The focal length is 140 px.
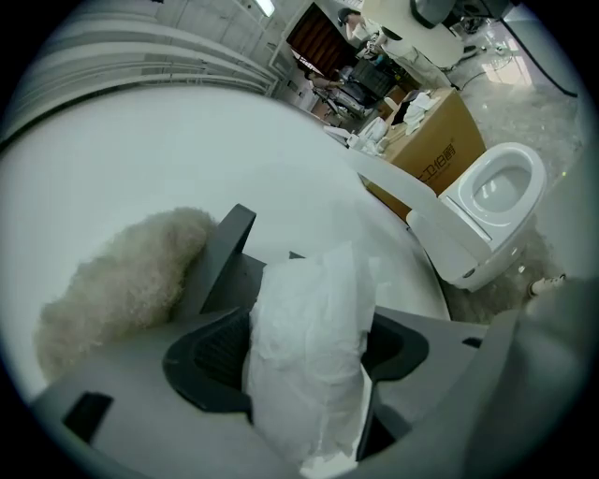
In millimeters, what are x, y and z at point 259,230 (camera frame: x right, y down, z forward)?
(-73, -7, 236)

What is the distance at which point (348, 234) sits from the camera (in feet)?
1.256

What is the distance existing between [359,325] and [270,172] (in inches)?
15.21

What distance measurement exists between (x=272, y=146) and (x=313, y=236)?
41.9 centimetres

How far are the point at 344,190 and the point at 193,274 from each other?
2.035 ft

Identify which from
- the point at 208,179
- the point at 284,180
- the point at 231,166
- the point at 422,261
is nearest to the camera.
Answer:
the point at 208,179

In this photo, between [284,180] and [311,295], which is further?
[284,180]

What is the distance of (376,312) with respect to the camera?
0.080m

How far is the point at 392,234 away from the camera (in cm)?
59.3

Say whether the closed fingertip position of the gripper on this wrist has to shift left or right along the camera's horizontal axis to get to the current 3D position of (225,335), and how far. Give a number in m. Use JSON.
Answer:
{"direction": "left", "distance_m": 0.053}

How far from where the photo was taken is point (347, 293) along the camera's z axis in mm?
80

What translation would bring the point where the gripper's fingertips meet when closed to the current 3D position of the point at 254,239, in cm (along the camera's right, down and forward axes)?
(-8.5, -4.5, 11.0)

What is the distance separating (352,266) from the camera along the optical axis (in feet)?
0.294

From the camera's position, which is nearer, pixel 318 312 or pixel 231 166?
pixel 318 312

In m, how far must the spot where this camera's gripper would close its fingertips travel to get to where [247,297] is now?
0.096

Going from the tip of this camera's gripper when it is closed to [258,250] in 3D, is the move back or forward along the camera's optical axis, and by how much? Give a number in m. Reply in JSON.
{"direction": "forward", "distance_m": 0.104}

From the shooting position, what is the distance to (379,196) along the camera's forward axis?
0.824 meters

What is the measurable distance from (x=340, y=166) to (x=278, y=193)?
0.696m

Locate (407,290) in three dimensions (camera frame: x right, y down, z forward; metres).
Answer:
(0.345, 0.184, 0.378)

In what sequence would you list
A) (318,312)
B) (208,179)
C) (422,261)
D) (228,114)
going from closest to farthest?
(318,312) < (208,179) < (228,114) < (422,261)

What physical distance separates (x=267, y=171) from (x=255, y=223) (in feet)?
0.629

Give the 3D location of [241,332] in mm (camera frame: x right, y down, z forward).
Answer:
(-42, 67, 80)

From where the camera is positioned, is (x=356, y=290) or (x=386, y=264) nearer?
(x=356, y=290)

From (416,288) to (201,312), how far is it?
24.59 inches

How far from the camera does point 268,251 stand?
223 millimetres

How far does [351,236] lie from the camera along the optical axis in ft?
1.263

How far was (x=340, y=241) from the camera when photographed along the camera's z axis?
1.118ft
